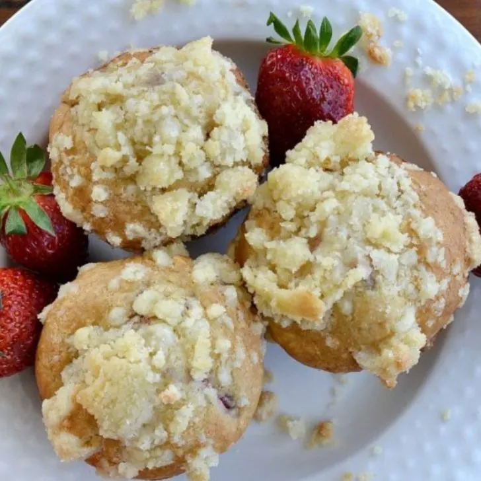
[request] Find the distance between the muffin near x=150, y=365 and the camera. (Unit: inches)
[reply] 12.2 inches
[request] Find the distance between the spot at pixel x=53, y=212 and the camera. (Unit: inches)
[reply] 13.8 inches
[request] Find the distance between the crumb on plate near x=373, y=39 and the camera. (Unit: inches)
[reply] 14.7 inches
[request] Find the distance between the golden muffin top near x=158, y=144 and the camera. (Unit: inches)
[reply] 12.6 inches
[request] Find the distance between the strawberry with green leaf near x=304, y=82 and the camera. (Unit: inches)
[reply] 13.7 inches
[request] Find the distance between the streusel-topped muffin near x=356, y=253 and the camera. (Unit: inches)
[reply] 12.6 inches
